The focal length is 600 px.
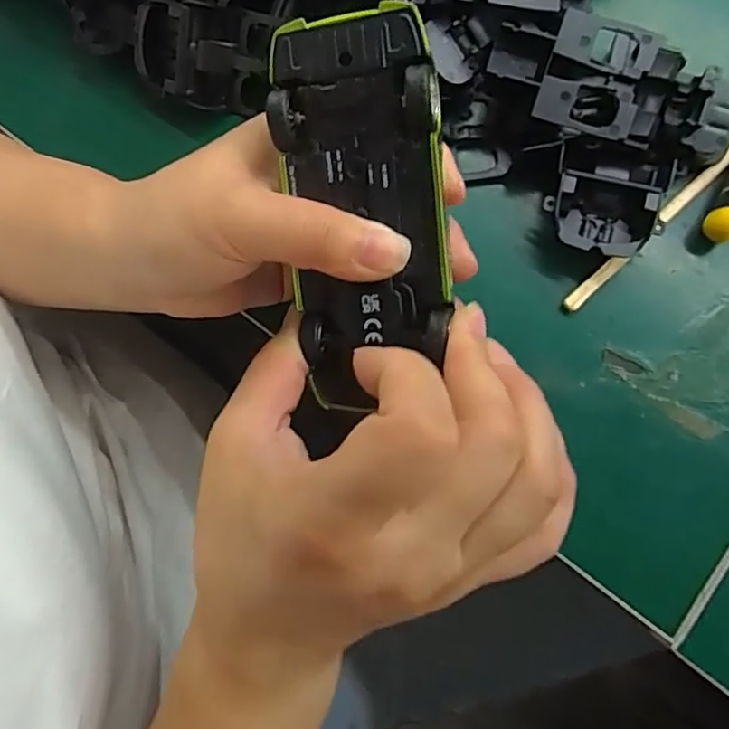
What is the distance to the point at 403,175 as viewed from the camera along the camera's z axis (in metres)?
0.184

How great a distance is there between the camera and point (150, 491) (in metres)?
0.307

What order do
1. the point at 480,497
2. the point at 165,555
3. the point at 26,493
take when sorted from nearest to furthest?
the point at 480,497
the point at 26,493
the point at 165,555

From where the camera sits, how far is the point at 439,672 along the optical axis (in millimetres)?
424

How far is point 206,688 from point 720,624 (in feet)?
0.575

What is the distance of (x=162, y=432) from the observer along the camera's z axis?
0.318 metres

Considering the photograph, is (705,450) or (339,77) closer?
(339,77)

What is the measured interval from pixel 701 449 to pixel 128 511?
25.4 cm

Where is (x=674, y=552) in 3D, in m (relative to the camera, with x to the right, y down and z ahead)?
(0.111, 0.066, 0.229)

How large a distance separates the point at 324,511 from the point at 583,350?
14.0 cm

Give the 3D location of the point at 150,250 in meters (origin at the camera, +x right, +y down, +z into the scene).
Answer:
(-0.072, -0.039, 0.194)

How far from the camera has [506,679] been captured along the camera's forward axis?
1.394ft

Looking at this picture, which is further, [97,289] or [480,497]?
[97,289]

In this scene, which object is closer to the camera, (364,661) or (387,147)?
(387,147)

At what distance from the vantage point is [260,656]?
18.9 cm

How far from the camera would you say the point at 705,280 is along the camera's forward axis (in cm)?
24.3

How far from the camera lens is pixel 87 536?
238 mm

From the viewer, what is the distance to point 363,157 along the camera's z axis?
18.5 cm

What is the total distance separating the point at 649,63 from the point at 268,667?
0.251 metres

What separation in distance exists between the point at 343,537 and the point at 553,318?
14.1 centimetres

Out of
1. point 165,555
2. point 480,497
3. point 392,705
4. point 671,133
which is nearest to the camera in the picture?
point 480,497

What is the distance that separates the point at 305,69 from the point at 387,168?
0.136ft

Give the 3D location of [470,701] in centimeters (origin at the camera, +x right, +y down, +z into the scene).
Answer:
(6.9, 22.1, 42.8)
